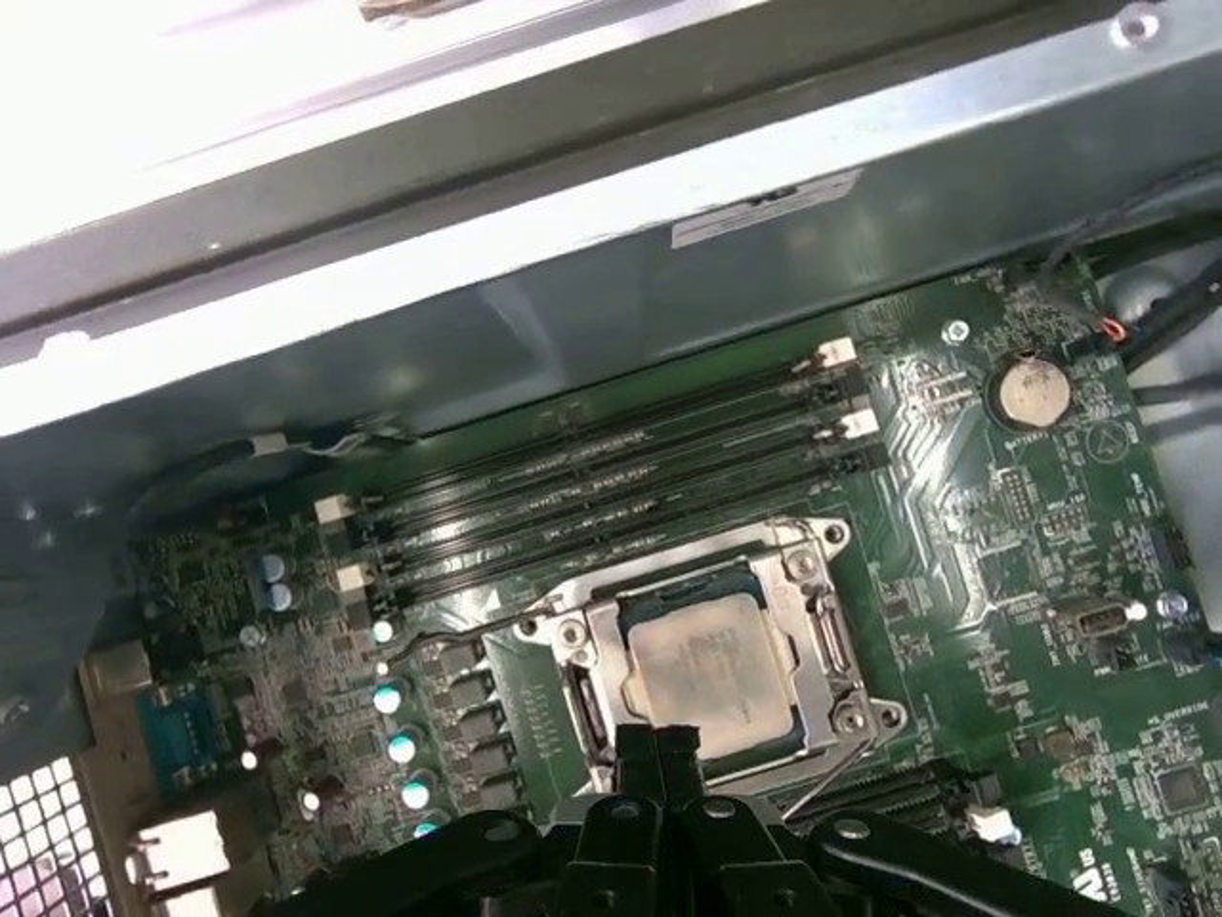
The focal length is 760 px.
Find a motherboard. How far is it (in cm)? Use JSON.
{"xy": [867, 543], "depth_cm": 22.2}
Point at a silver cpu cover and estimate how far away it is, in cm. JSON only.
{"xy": [718, 635], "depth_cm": 21.5}
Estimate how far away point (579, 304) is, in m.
0.142
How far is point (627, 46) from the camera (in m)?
0.076
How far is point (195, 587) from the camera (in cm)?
23.0
